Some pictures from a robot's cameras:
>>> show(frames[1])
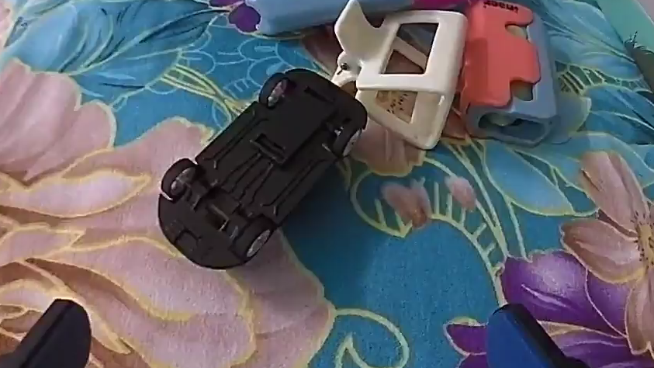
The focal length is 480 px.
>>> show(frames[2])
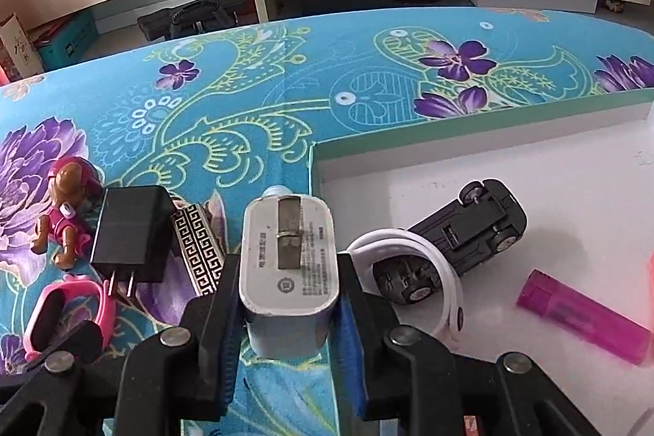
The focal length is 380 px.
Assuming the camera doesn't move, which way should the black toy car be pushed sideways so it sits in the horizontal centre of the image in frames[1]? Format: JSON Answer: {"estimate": "right"}
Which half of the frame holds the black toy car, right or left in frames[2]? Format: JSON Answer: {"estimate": "right"}
